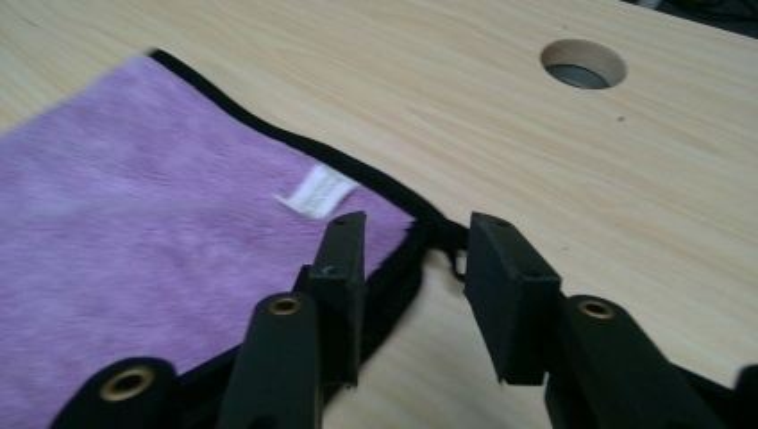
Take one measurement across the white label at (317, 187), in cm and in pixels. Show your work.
Real span ≈ 2.5 cm
Endpoints: (295, 212), (334, 170)
Span in pixels = √((334 - 295)² + (212 - 170)²) = 57 px
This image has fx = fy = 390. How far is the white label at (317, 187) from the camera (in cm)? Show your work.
Distance from the camera = focal length × real span / span in pixels = 390 × 2.5 / 57 = 17.1 cm
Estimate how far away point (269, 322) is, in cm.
6.4
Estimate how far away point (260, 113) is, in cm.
21.4
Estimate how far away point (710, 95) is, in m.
0.215
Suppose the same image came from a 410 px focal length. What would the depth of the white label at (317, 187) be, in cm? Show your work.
Distance from the camera = focal length × real span / span in pixels = 410 × 2.5 / 57 = 18.0 cm
